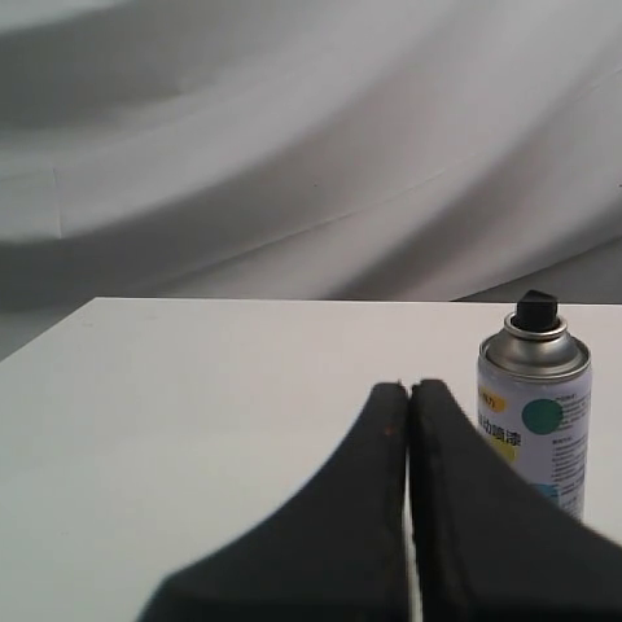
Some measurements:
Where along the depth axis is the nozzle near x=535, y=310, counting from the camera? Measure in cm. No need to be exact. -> About 31 cm
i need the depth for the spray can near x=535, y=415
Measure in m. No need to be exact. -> About 0.29 m
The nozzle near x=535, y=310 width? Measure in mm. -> About 20 mm
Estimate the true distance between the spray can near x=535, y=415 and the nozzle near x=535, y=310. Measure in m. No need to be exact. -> About 0.05 m
